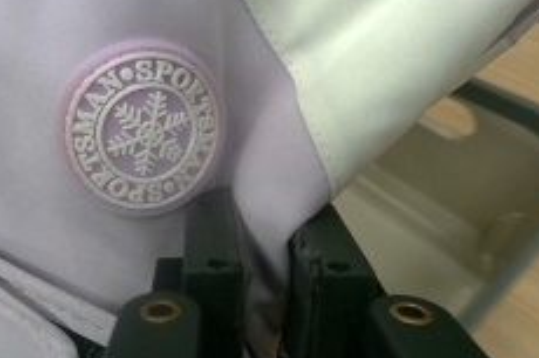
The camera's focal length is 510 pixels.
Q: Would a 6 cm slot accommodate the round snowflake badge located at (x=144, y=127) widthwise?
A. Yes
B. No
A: A.
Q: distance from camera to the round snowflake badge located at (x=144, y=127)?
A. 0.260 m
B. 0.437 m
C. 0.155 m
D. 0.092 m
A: D.
